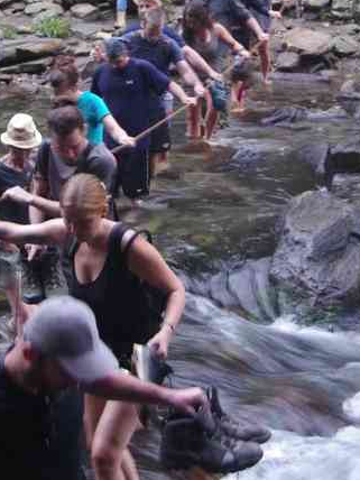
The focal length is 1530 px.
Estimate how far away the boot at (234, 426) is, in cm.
445.0
